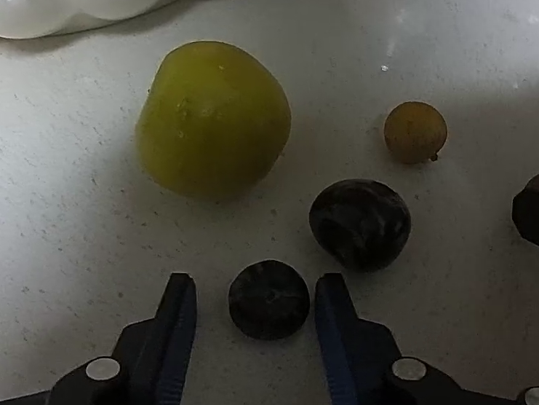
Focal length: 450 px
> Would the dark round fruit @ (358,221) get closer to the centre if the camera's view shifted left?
No
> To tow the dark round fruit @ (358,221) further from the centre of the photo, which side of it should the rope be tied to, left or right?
Right
